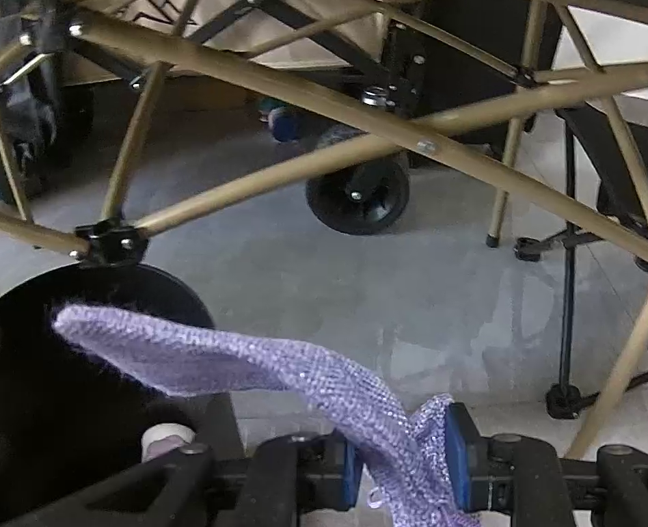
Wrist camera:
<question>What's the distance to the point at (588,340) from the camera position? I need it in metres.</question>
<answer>approximately 0.657 metres</answer>
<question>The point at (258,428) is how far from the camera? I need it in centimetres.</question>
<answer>approximately 57.3 centimetres</answer>
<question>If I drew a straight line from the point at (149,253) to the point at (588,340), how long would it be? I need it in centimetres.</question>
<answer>approximately 71.2 centimetres</answer>
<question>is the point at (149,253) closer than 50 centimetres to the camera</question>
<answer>no</answer>
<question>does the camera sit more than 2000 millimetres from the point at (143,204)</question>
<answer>no</answer>
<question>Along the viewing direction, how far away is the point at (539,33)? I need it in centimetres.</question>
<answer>approximately 59.6 centimetres</answer>
